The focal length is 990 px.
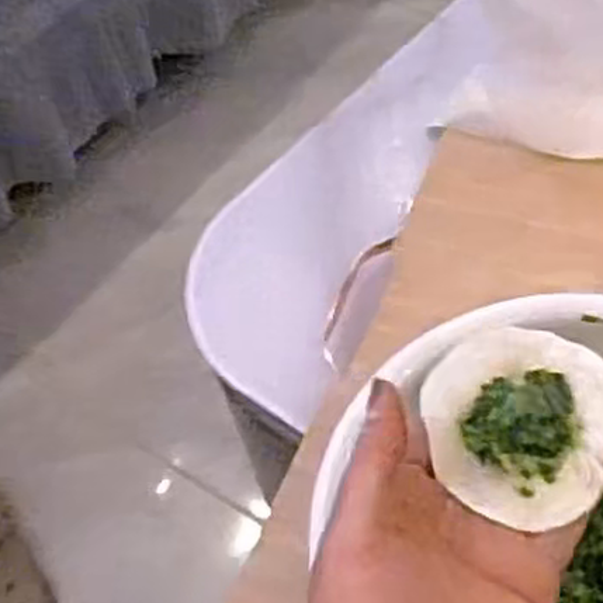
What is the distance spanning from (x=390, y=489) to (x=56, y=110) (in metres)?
1.09

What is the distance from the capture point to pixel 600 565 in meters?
0.40

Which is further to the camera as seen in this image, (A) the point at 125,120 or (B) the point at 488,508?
(A) the point at 125,120

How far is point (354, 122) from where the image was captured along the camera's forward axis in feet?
2.40

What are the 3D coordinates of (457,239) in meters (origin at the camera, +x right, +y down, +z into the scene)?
(0.095, -0.038, 0.593)

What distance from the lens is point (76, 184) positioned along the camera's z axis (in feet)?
4.53

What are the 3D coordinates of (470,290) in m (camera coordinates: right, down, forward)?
(0.098, -0.007, 0.569)

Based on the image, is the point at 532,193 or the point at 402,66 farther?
the point at 402,66

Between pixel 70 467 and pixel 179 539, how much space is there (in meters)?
0.16

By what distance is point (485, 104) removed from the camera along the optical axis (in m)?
0.64

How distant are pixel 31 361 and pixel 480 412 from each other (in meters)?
1.00

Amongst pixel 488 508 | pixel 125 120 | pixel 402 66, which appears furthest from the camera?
pixel 125 120

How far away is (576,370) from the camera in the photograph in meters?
0.37

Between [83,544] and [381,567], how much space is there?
0.89m

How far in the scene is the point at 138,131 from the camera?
1418mm

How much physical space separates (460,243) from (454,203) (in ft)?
0.11

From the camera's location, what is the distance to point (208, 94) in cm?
146.2

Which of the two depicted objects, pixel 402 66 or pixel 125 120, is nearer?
pixel 402 66

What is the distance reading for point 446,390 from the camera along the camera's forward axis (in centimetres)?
36.8

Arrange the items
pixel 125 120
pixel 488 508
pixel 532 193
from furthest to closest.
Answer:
1. pixel 125 120
2. pixel 532 193
3. pixel 488 508

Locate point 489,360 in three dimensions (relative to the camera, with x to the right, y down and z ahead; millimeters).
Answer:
(70, 22, 369)

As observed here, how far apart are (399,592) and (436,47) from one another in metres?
0.53

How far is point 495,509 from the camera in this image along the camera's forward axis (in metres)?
0.35
